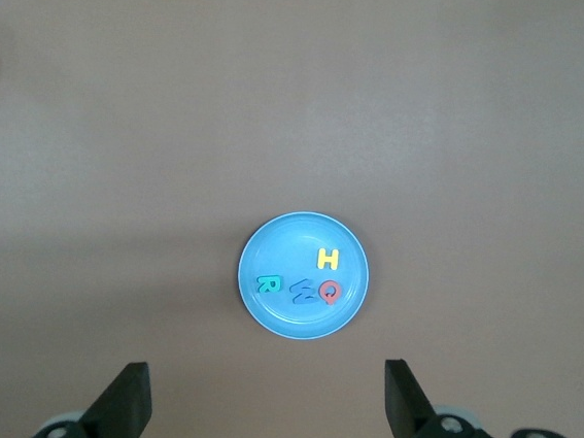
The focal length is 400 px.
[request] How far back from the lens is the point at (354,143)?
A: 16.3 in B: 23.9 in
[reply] B
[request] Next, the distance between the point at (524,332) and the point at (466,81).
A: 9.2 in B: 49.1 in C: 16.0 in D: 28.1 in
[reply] C
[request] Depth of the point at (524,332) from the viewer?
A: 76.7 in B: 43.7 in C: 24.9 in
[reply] C
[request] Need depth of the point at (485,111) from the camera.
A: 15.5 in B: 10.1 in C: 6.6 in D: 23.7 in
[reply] D
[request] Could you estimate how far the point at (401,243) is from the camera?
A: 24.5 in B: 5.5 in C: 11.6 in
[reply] A
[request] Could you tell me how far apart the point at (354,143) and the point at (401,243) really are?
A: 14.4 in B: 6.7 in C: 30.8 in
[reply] B
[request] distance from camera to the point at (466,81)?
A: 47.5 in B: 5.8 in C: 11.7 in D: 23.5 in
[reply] D
